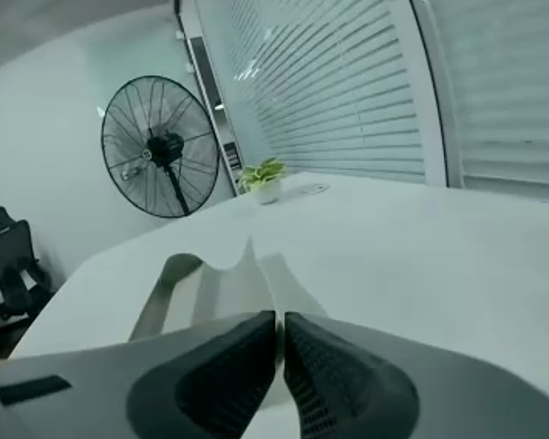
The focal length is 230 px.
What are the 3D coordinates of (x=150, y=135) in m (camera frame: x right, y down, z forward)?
(-0.688, -0.451, 1.157)

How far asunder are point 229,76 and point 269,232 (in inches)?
36.77

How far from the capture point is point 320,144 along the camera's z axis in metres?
0.53

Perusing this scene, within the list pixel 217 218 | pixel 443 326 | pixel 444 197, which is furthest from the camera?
pixel 217 218

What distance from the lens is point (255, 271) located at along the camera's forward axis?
247mm

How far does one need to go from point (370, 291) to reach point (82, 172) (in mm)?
2462

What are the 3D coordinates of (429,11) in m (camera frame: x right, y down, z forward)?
(0.183, -0.244, 0.180)

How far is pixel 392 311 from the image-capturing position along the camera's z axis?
0.475 ft

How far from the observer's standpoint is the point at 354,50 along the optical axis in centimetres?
31.4

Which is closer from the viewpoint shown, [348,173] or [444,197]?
[444,197]

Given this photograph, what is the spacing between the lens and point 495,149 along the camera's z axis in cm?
19.4

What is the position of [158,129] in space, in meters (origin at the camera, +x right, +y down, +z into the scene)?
(-0.662, -0.498, 1.189)

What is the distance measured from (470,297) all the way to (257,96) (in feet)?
2.73

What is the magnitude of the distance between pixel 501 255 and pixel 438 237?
0.199ft

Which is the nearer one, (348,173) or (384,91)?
(384,91)

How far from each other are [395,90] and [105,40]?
98.47 inches

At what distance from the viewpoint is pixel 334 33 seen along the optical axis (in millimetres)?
332

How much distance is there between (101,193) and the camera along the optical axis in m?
1.87

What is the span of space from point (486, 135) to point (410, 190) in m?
0.13

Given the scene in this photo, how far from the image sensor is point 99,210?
6.257 feet

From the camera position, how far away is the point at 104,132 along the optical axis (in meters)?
1.12

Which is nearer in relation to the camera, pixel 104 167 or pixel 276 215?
pixel 276 215

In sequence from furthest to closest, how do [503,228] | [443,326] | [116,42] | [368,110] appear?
[116,42] → [368,110] → [503,228] → [443,326]
